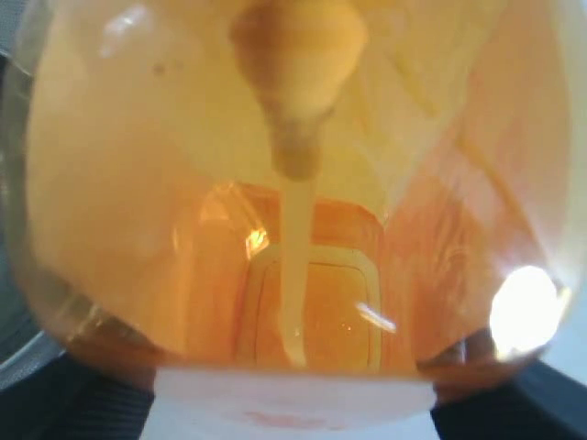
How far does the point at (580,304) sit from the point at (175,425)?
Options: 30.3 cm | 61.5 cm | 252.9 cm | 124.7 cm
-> 30.3 cm
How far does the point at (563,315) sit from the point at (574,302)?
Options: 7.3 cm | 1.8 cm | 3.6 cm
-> 1.8 cm
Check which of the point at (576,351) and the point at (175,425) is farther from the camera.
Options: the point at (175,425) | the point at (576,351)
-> the point at (576,351)
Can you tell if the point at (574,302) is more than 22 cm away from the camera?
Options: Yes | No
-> Yes
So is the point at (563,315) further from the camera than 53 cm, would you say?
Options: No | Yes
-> No
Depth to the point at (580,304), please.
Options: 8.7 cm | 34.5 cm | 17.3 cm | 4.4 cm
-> 34.5 cm
